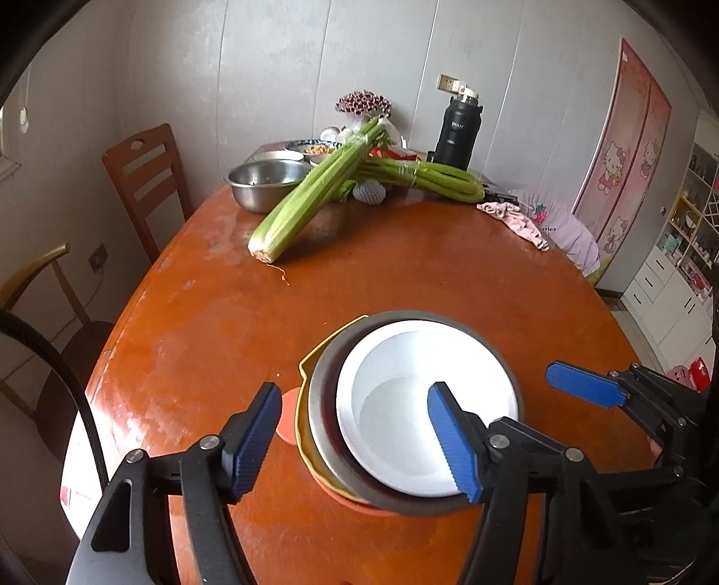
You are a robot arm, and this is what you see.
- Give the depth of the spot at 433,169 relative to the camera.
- 54.8 centimetres
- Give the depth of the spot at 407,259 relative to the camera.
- 39.2 centimetres
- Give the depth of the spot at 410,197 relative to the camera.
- 56.9 centimetres
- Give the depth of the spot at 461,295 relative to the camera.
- 35.2 centimetres
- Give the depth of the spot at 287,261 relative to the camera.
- 35.2 centimetres
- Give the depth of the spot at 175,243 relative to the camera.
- 36.1 centimetres
